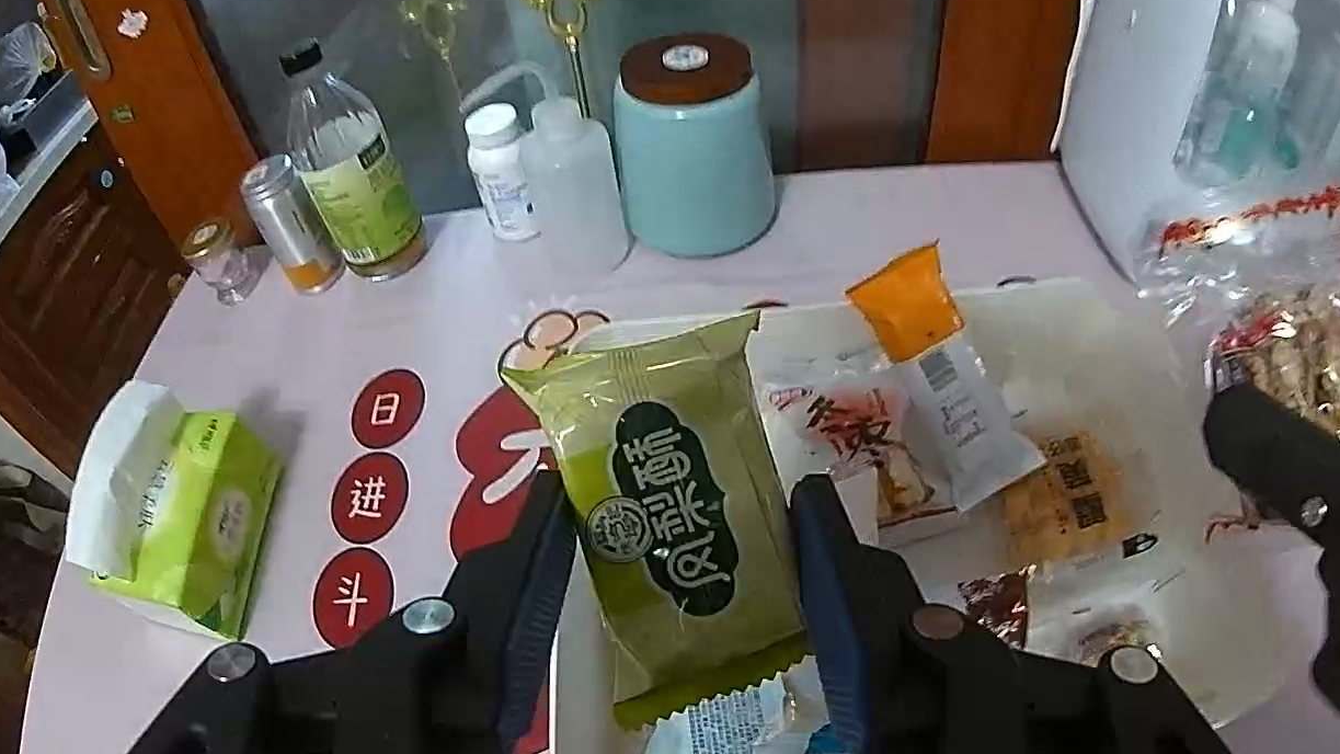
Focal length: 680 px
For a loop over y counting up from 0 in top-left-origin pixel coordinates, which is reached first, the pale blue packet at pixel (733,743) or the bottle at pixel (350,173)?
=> the bottle
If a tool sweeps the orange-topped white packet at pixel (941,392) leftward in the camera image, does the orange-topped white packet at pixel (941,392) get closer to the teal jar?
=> yes
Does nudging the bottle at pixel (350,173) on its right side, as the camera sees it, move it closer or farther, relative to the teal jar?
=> farther
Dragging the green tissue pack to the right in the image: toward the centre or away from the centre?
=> toward the centre
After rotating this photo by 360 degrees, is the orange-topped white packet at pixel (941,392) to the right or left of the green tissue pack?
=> right
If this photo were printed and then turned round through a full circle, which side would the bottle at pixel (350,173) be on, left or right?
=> left
